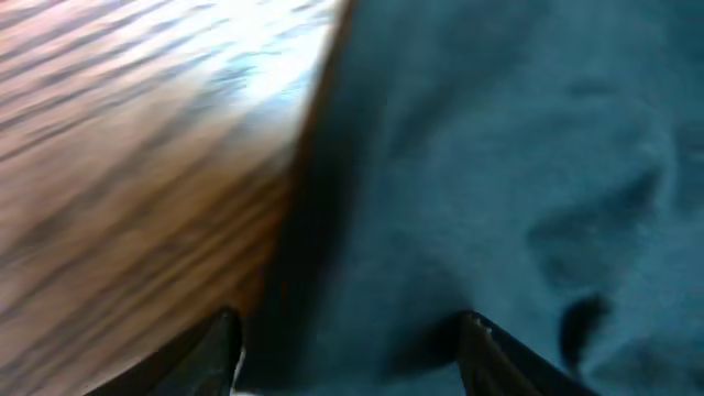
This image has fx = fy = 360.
* **finger-to-dark fabric seen at (502, 197) gap:** 0.063 meters.
